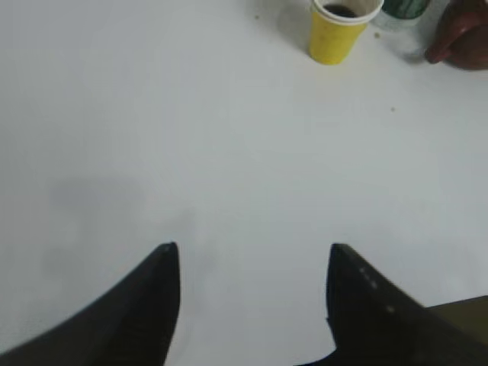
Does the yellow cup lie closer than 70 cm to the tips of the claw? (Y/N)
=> Y
